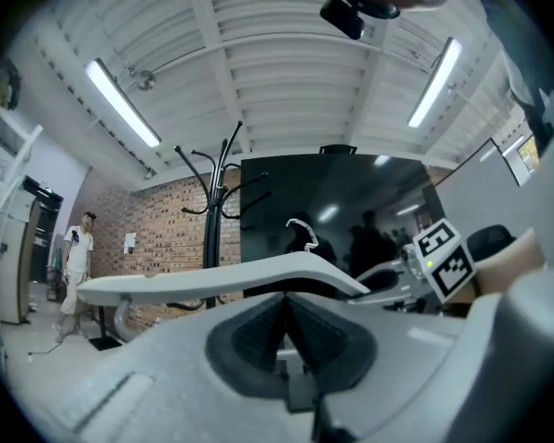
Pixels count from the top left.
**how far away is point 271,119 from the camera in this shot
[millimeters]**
~1472 millimeters

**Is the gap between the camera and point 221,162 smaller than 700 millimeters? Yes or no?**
yes

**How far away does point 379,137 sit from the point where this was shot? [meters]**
~1.609 meters

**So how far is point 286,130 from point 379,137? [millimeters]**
~1381 millimeters

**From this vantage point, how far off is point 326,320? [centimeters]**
~6.2 centimeters

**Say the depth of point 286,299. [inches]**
~3.9 inches

